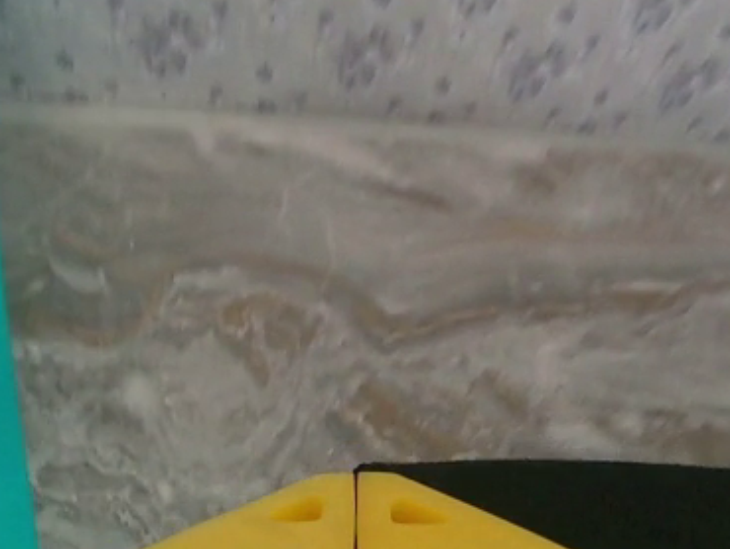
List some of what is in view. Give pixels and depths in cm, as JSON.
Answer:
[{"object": "table", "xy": [492, 326], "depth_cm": 42.3}]

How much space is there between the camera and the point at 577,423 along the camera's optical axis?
404 millimetres

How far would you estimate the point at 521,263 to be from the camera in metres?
0.451

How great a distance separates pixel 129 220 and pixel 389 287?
0.469 feet

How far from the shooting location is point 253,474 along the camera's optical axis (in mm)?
350

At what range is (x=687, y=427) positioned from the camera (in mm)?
418

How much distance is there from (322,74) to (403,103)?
0.062 meters

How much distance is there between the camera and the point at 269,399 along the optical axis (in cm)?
37.0

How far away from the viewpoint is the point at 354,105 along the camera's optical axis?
498 mm

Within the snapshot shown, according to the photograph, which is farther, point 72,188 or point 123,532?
point 72,188

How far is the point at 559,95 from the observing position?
518 millimetres

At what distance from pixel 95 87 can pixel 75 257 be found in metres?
0.122

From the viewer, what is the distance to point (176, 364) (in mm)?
368

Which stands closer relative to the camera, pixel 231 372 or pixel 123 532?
pixel 123 532

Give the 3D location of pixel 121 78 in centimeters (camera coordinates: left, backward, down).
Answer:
(14.5, -45.0, -11.7)

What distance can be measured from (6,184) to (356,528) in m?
0.378

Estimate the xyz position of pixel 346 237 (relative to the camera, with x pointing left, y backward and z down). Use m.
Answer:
(0.011, -0.431, -0.021)

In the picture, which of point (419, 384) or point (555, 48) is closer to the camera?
point (419, 384)
